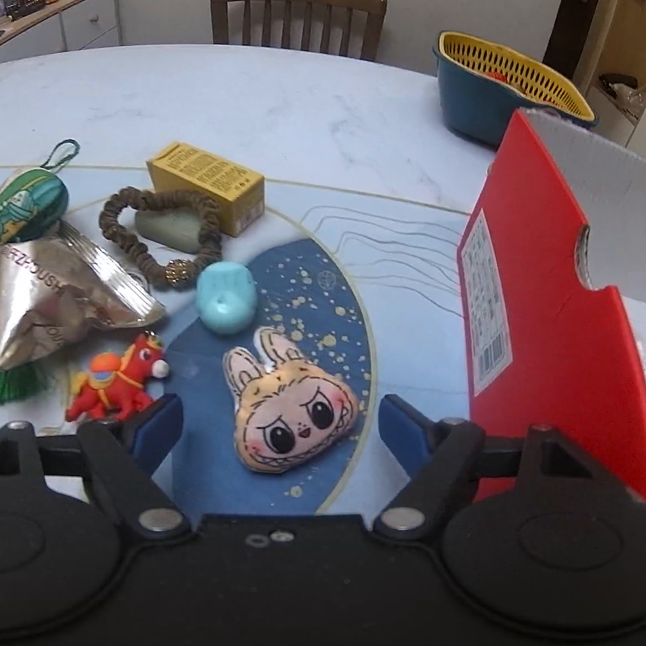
Query: How wide do my fingers need to spread to hold the light blue egg-shaped toy near <226, 286>? No need to be exact.
Result: ~3 centimetres
Query: how far away is the yellow carton near <177, 167> from the camera in this shot
No need to be exact.
Result: ~24 centimetres
Query: Next: the light blue egg-shaped toy near <226, 286> or the red-edged white cardboard box near <554, 336>, which is closer to the camera?
Result: the red-edged white cardboard box
Query: How far from the yellow carton near <177, 167> is the light blue egg-shaped toy near <226, 286>? No need to be exact.
Result: ~10 centimetres
